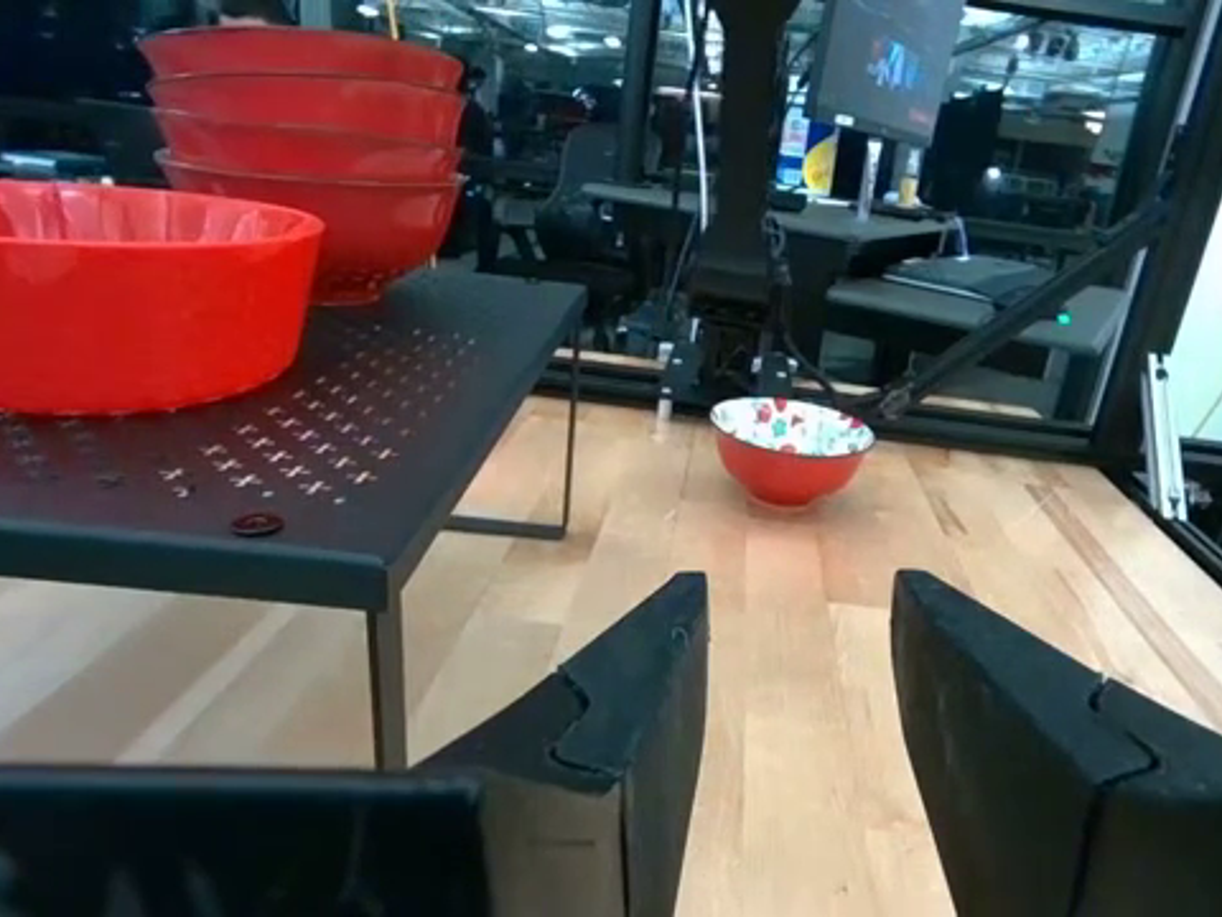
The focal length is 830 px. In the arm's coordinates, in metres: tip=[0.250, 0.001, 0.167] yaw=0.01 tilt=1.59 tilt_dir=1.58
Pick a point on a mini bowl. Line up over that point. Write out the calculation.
Mini bowl: at (182, 52)
Where the gripper would land: below the image
Gap right in the image ≈ -0.220 m
Gap up in the image ≈ 0.240 m
Image right, in the arm's axes = (cos(yaw), sin(yaw)) = (cos(0.01), sin(0.01)) = (1.000, 0.010)
Image up, in the arm's axes = (-sin(yaw), cos(yaw)) = (-0.010, 1.000)
Move = gap right · image right + gap up · image up = -0.220 · (1.000, 0.010) + 0.240 · (-0.010, 1.000) = (-0.222, 0.238) m
New position = tip + move = (0.250, 0.001) + (-0.222, 0.238) = (0.028, 0.239) m
Length of the move = √((-0.222)² + 0.238²) = 0.325 m
Lined up to begin with (within 0.02 m)? 0.325 ≥ 0.02, so no
